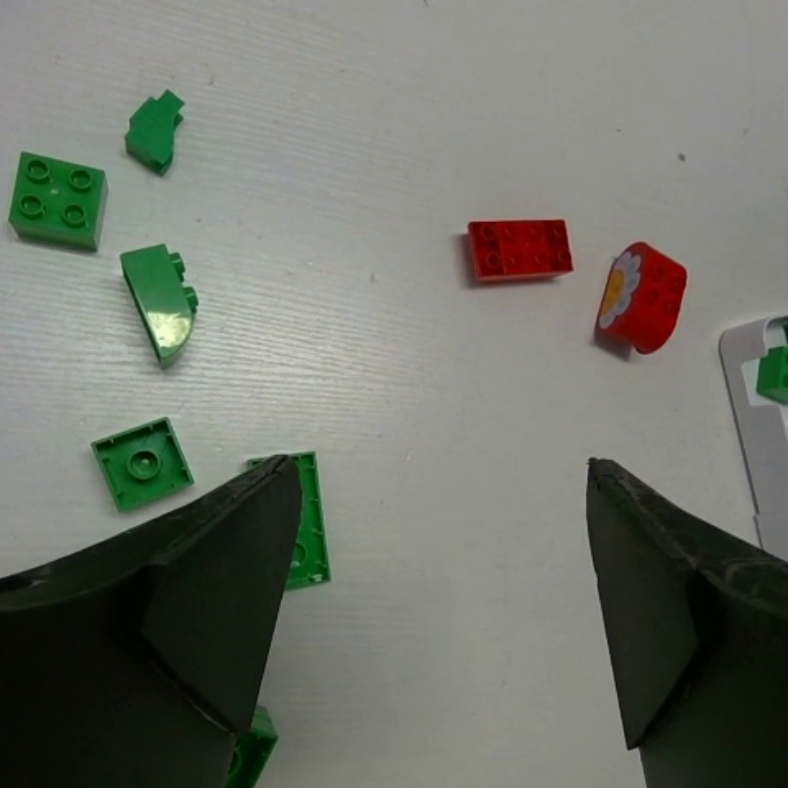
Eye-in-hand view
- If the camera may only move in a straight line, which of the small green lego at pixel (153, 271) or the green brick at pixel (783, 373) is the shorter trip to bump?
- the small green lego
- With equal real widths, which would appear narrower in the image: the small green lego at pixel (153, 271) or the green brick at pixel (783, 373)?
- the green brick
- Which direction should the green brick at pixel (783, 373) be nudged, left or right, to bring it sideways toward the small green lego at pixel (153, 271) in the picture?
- left
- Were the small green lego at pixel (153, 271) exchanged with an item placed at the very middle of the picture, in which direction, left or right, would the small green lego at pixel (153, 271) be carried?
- right
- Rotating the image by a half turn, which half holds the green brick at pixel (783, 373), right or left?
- left
